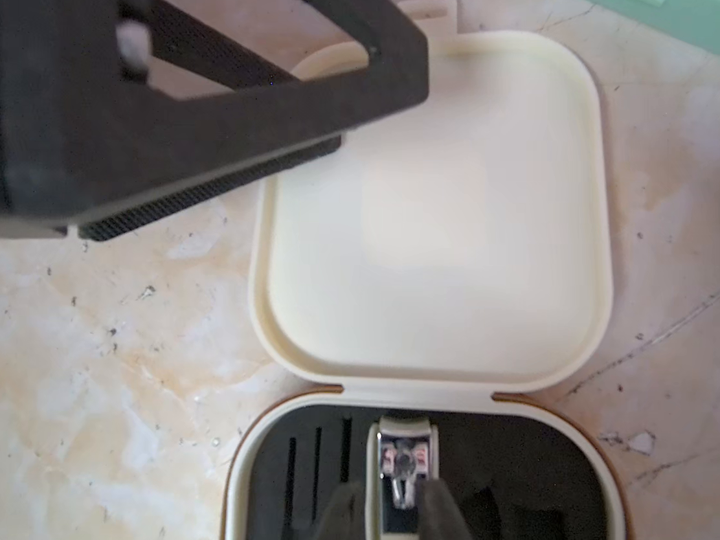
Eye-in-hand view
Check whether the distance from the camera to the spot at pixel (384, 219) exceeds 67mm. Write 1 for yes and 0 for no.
1
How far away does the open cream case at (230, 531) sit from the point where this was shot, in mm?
Around 127mm.
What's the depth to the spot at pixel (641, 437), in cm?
Around 12.4cm.
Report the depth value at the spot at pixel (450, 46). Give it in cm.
Around 15.1cm.
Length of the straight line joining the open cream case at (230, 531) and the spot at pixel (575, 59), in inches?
Around 6.8in.
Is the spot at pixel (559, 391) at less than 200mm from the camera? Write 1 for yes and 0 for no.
1
